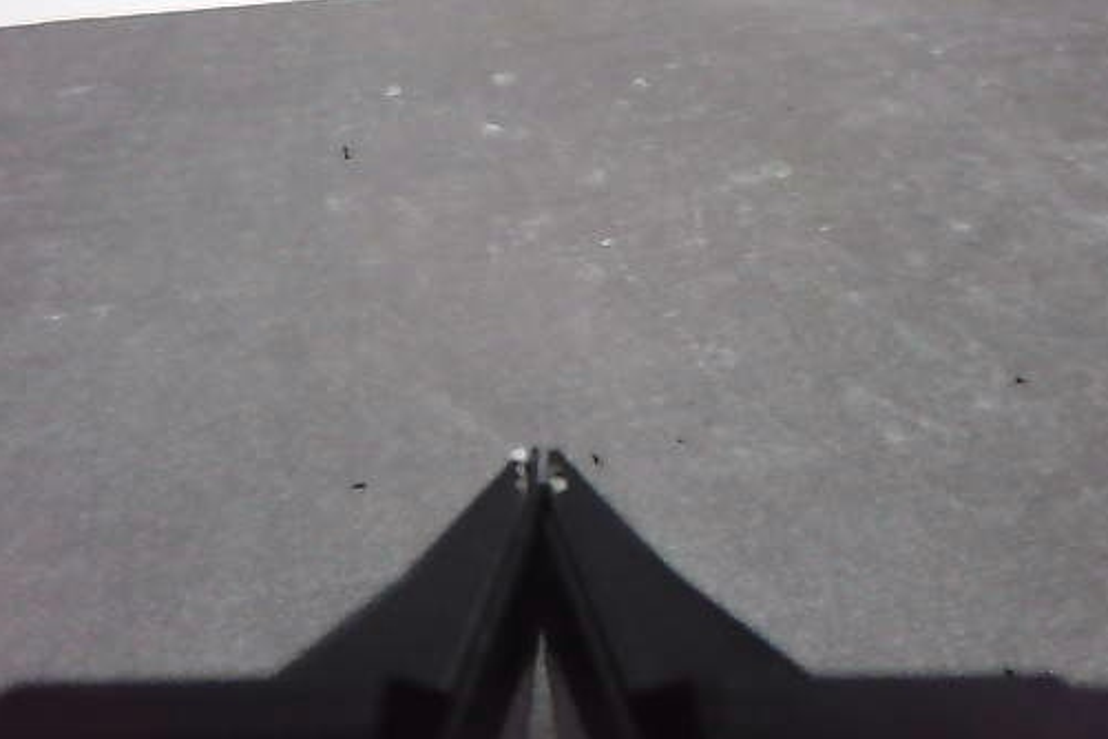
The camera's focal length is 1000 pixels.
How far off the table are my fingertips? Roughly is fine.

~124 mm

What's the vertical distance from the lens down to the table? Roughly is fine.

~219 mm

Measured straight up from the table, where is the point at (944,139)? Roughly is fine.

~0 mm

